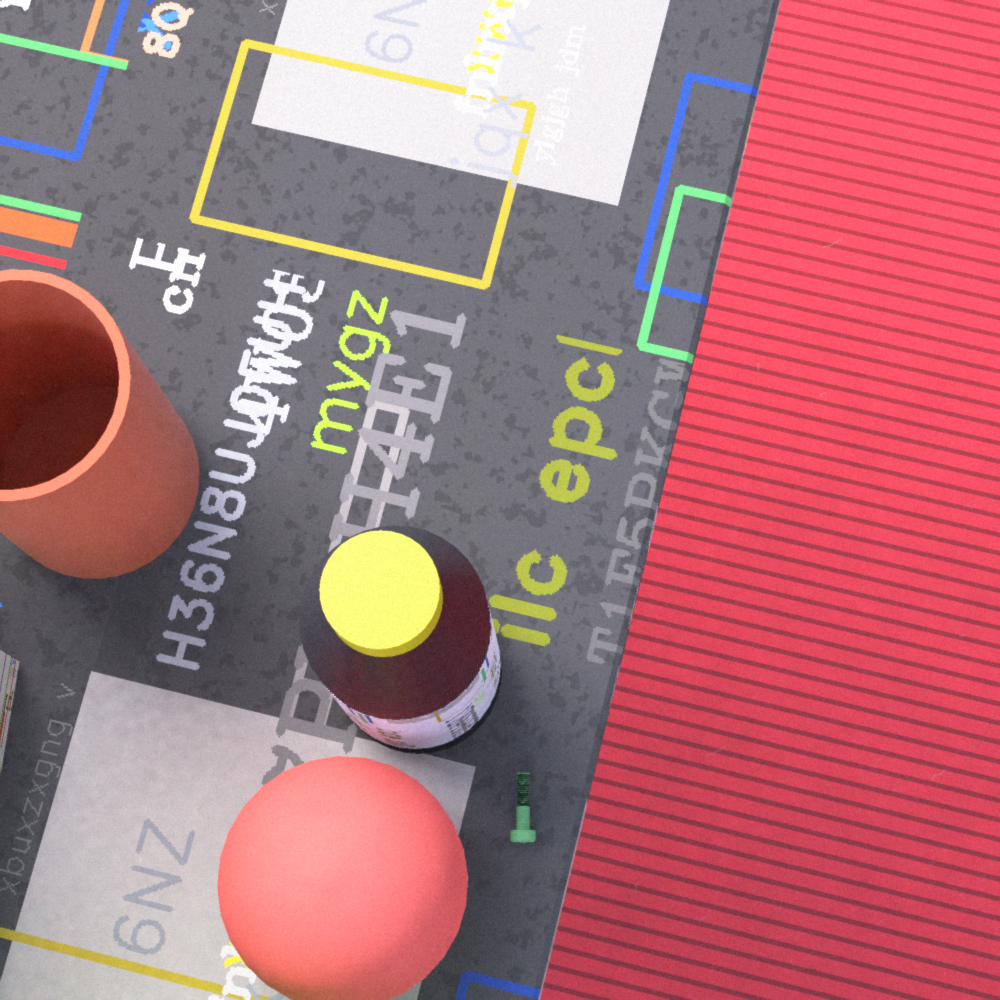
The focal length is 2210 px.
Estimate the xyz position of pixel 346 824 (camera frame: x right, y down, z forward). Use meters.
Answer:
(-0.042, 0.089, 0.609)

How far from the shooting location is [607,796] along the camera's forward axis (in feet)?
5.220

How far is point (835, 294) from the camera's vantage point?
166.9 centimetres

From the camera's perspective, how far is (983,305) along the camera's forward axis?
166.3 cm

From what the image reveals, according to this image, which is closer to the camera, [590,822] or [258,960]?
[258,960]

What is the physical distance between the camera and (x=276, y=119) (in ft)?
2.394

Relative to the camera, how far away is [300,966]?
60.8 cm

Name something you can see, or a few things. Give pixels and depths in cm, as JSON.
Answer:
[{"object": "bolt", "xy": [523, 812], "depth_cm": 67.0}, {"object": "ball", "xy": [342, 881], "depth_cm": 60.2}]

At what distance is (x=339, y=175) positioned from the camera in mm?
725

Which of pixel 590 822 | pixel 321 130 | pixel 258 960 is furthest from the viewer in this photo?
pixel 590 822

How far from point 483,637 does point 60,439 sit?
186mm

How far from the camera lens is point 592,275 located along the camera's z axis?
71.4 cm

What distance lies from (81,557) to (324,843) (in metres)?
0.125

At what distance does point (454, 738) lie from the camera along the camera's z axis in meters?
0.666

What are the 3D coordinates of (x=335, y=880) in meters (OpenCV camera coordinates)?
(-0.045, 0.104, 0.602)

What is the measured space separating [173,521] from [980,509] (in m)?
1.047

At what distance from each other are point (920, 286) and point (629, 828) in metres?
0.464

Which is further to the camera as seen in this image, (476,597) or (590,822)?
(590,822)
